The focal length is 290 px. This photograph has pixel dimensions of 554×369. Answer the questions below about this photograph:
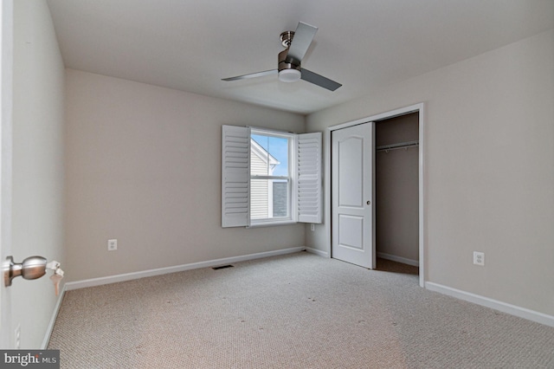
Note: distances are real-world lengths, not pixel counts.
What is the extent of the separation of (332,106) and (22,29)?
3867 millimetres

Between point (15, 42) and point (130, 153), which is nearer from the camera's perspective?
point (15, 42)

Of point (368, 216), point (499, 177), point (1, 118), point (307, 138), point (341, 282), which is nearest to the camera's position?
point (1, 118)

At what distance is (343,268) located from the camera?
4023 millimetres

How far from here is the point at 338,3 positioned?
6.88 feet

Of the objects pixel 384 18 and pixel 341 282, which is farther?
pixel 341 282

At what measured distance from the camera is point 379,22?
92.0 inches

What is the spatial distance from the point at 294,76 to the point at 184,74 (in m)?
1.65

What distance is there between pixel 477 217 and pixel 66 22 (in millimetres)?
4076

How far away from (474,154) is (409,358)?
81.9 inches

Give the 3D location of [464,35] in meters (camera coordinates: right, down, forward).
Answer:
(1.63, -1.29, 2.52)

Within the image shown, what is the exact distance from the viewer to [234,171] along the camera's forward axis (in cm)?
428

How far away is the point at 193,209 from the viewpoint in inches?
157

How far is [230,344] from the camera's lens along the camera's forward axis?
2.09 m

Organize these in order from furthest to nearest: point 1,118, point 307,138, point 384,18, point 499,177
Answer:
point 307,138 > point 499,177 > point 384,18 > point 1,118

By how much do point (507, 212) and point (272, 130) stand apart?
320cm

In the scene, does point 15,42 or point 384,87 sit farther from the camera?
point 384,87

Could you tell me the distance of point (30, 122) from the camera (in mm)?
1621

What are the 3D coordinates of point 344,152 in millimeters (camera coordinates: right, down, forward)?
(1029, -485, 4449)

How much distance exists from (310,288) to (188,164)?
2.26m

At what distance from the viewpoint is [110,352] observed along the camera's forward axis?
1.97 metres

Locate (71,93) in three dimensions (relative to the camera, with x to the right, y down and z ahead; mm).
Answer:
(-2269, -1008, 3201)

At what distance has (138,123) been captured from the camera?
142 inches
